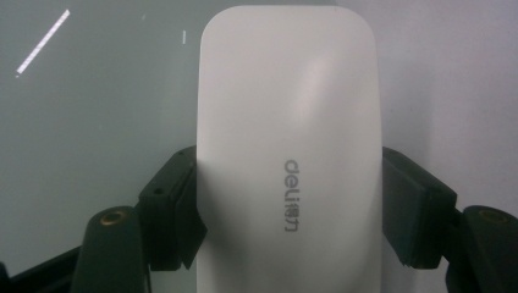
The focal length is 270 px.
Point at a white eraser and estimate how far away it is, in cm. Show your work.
Location: (288, 155)
Opposite edges: (197, 149), (380, 149)
Span in the image = 380 - 197 = 183 px
Actual span ~ 6.0 cm
Distance = focal length * actual span / span in the image = 270 * 6.0 / 183 = 8.9 cm
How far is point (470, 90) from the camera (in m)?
0.15
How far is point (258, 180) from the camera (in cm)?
8.4
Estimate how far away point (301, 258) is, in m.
0.08
